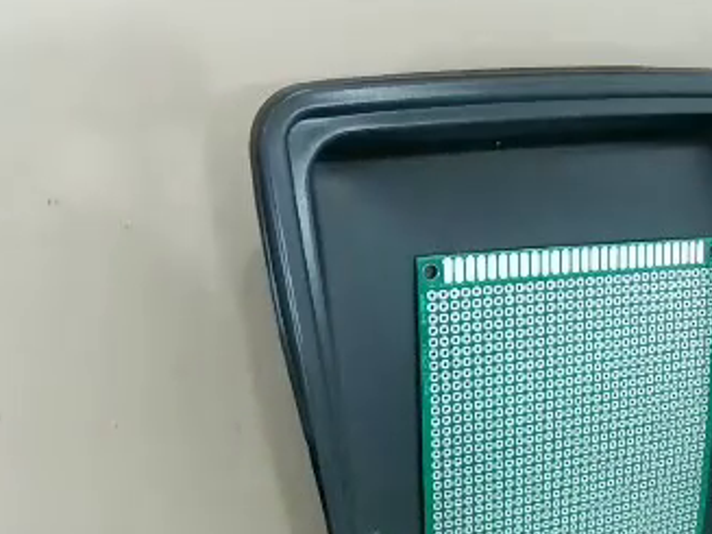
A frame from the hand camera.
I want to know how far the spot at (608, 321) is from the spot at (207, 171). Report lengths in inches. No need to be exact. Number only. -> 4
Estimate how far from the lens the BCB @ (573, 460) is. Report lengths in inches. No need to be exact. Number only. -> 7
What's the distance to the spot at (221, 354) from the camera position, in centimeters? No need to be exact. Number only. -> 15
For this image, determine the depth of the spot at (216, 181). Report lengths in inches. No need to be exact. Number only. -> 6
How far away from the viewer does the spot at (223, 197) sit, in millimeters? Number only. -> 151
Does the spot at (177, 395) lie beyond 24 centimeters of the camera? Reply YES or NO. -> NO
